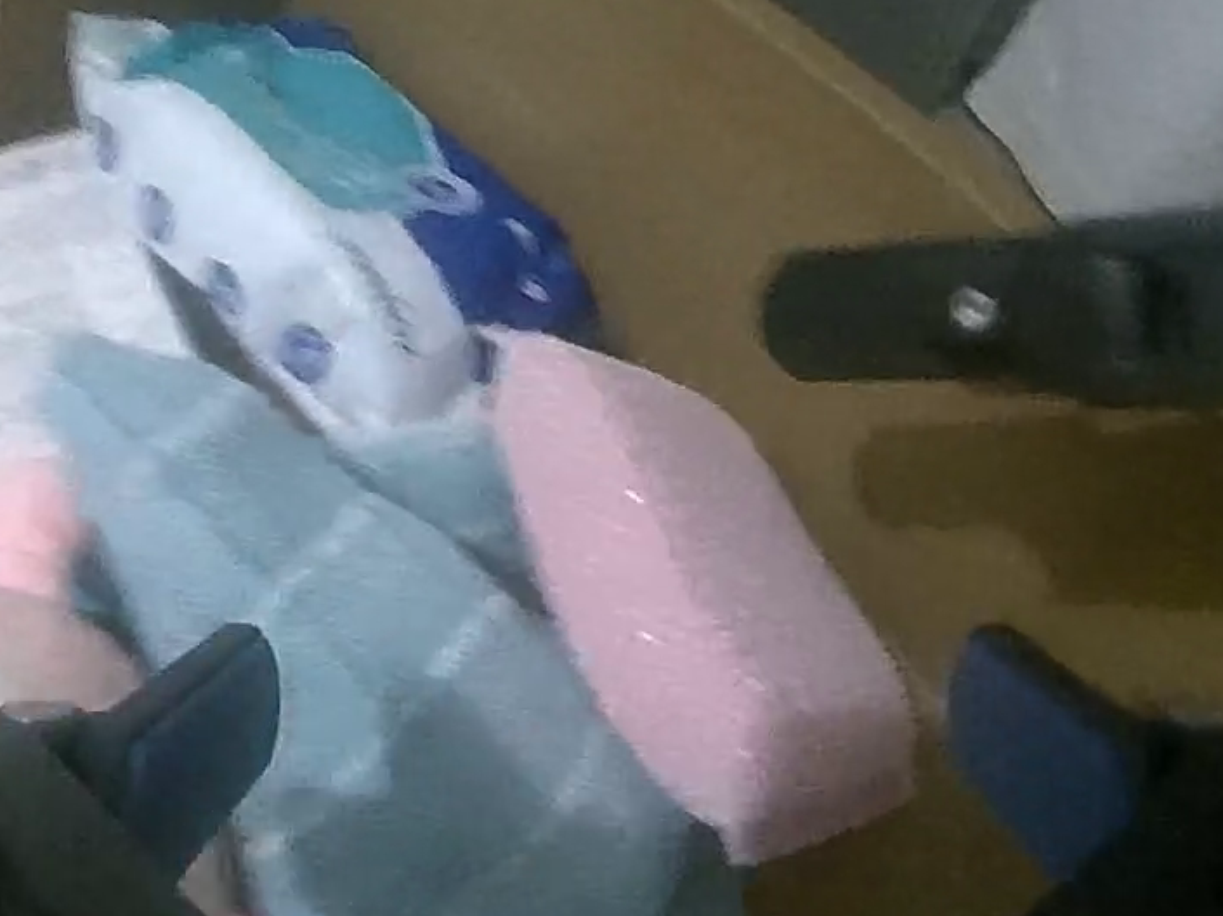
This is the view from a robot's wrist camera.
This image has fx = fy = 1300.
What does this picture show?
A gripper's view of a brown surface holding several cloths in blue, white and teal, along with a pink block.
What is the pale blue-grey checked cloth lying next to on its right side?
It is lying next to the pink block.
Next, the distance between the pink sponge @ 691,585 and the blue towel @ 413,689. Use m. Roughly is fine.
0.05
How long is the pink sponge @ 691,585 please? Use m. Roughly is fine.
0.10
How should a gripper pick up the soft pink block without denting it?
Squeeze gently across its sides.
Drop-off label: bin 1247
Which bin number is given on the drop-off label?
The label gives bin 1247.
